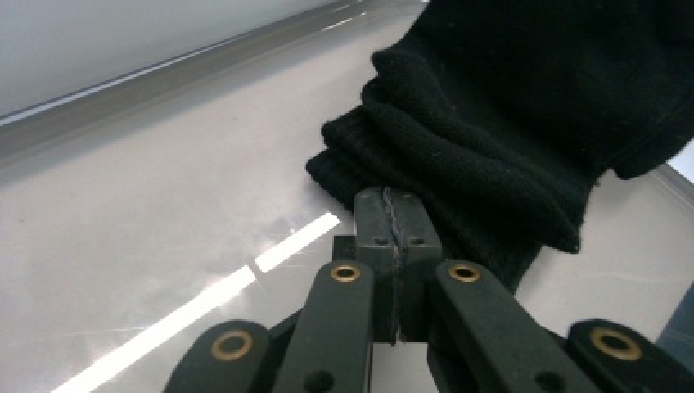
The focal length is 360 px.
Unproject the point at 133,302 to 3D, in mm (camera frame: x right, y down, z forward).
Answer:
(-58, 29, 96)

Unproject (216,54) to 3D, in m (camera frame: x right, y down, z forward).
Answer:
(-0.052, -0.056, 0.141)

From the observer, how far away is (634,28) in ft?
0.322

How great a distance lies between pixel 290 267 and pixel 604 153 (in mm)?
100

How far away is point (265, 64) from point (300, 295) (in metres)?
0.094

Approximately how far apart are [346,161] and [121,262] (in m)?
0.070

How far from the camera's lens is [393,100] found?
0.312 feet

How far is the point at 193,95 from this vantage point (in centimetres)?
13.1

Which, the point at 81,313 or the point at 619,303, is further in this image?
the point at 619,303

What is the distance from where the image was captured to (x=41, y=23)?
0.098 m

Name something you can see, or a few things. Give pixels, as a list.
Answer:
- sock (491, 123)

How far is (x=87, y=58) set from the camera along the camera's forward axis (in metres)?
0.113

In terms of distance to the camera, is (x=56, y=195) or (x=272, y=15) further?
(x=272, y=15)

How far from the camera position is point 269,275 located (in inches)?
4.13

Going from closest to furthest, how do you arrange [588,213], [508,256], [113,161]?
[508,256], [113,161], [588,213]

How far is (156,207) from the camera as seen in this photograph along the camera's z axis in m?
0.109

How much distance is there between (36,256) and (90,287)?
0.018 meters

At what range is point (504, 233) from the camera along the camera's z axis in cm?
9.1
